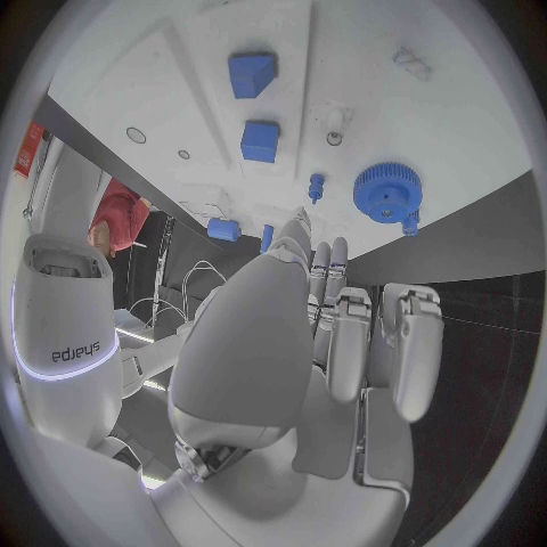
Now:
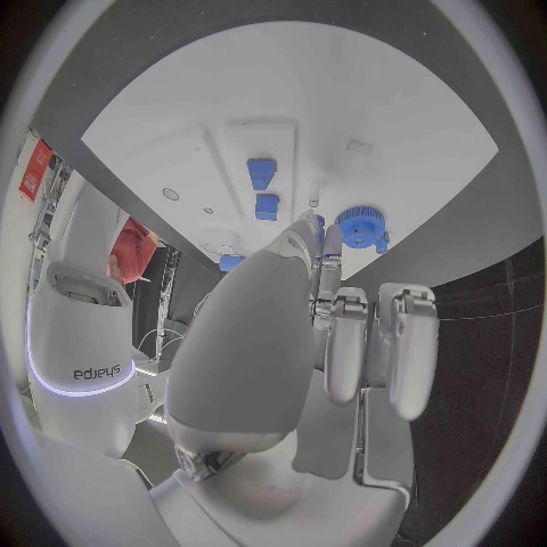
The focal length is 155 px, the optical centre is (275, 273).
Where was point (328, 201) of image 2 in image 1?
[354, 144]
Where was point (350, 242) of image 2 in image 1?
[374, 212]
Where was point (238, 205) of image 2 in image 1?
[223, 146]
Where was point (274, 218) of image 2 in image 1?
[270, 158]
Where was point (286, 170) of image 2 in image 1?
[293, 79]
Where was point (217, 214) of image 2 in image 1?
[195, 160]
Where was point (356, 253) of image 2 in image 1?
[372, 229]
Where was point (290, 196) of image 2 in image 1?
[296, 129]
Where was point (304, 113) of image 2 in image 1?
out of view
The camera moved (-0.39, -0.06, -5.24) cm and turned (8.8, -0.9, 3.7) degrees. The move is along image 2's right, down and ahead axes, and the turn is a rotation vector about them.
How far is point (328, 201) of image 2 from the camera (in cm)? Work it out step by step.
Match in image 1: (354, 144)
Lens distortion: too large to triangulate
Estimated depth ~ 14.8 cm
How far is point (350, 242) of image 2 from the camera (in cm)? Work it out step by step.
Match in image 1: (374, 212)
Lens distortion: too large to triangulate
Estimated depth ~ 16.9 cm
